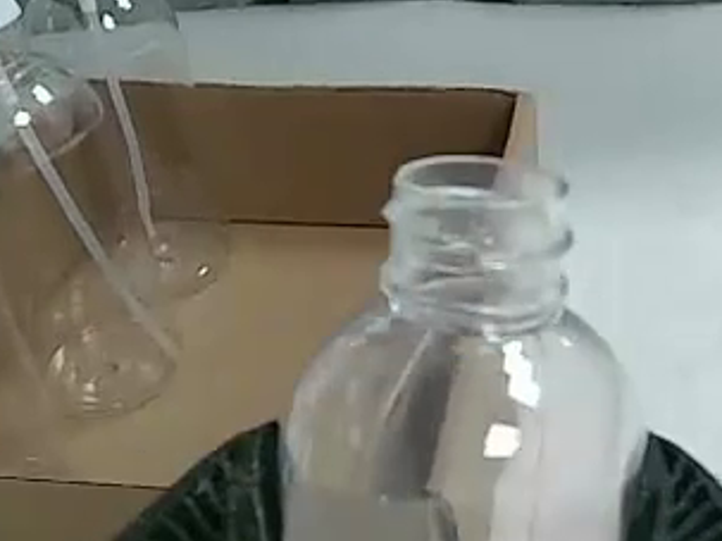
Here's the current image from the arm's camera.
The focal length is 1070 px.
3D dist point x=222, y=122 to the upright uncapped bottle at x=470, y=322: 26.6 cm
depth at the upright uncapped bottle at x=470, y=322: 11.7 cm
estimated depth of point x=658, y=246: 35.6 cm
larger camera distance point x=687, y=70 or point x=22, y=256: Point x=687, y=70
